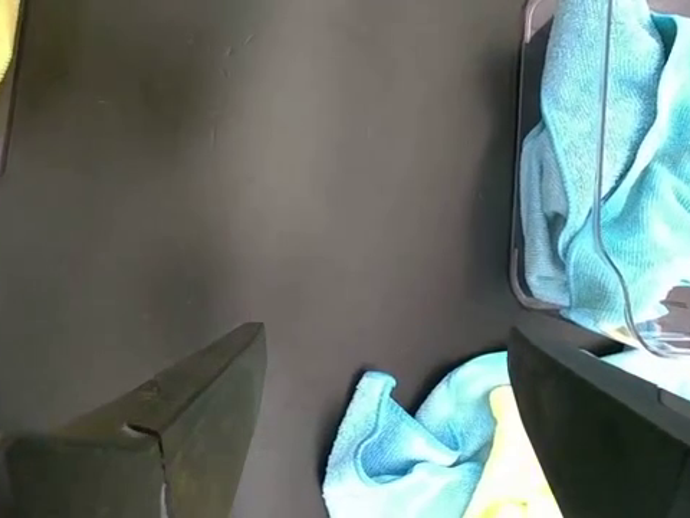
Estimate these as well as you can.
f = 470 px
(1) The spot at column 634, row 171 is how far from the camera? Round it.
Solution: 0.27m, roughly.
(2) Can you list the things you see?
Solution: I see blue cloths, something yellow among the cloths, a clear container, another yellow item at the top left corner, and my two dark gripper fingers, all over a dark surface.
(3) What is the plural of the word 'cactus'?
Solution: Cacti or cactuses
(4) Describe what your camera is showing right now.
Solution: My dark gripper fingers are over a dark grey-brown surface, with light blue cloths in and near a clear container on the right and a bit of yellow at the top left corner.
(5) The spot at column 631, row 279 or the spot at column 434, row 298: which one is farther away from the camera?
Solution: Farther: the spot at column 434, row 298
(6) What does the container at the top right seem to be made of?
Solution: Clear plastic
